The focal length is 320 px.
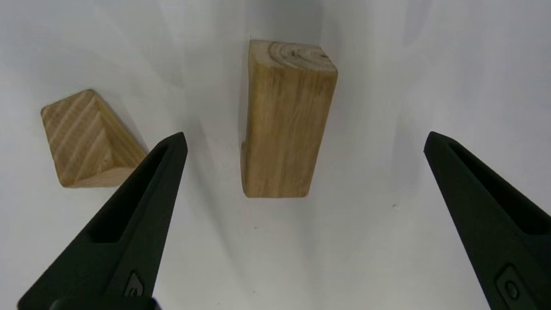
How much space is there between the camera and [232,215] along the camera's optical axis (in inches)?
7.52

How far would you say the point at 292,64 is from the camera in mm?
110

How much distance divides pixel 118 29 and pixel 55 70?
0.032 metres

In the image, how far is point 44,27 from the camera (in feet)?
0.385

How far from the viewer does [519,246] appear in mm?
71

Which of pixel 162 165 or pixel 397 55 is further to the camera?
pixel 397 55

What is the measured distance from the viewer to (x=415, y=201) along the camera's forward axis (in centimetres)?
20.8

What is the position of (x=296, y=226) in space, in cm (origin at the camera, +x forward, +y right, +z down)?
(20.6, 1.4, 4.7)

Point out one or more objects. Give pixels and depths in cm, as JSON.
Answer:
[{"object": "triangular block", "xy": [88, 140], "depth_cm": 13.1}, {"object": "arched block", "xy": [287, 122], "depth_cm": 11.9}]

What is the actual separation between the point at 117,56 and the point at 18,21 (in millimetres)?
32

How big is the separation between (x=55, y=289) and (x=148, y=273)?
25mm

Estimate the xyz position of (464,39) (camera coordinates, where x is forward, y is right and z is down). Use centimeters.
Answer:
(14.2, 8.7, -5.3)

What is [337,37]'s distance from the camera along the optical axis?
13.4 centimetres

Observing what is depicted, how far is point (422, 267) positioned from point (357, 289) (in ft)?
0.189

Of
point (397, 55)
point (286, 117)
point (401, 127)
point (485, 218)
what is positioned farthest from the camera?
point (401, 127)

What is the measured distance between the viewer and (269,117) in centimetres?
11.7

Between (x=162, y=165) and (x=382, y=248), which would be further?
(x=382, y=248)

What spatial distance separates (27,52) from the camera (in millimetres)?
122
